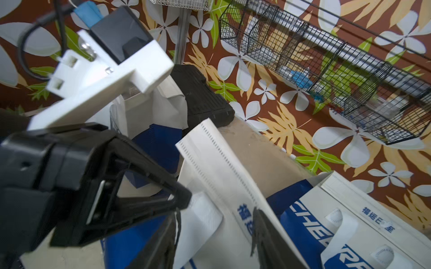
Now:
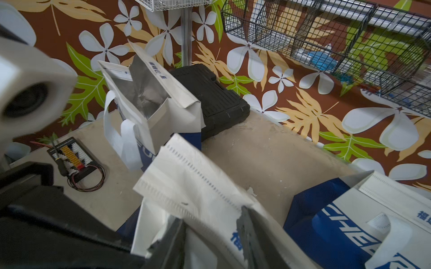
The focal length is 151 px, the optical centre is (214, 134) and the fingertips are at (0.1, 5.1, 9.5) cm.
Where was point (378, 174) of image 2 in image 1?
[337, 174]
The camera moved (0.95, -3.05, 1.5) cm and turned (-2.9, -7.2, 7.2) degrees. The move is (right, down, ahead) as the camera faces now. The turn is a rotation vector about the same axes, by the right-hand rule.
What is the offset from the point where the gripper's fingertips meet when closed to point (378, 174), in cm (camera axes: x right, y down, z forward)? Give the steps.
Same point in image 1: (337, 174)
Lens distortion: small
Corrected for the turn = (337, 174) rotated by (2.9, 7.2, -7.2) degrees = (375, 152)
Parallax in y = 152 - 174 = -22 px
Pixels from centre = 152 - 134 = 18 px
Depth = (focal length * move down - pixels from centre * move ahead) / parallax = (151 * (-3.05) - 18 * 1.5) / (-22) = (-460.55 - 27) / (-22) = -487.55 / (-22) = 22.2 cm
Right of the camera ~ 24.2 cm
Down from the camera ~ 5.6 cm
From the fingertips = (right, down, depth) - fingertips = (24.2, 5.6, 22.2) - (0.1, 5.1, 9.5) = (24.1, 0.5, 12.7) cm
Is that point where the fingertips would close? no
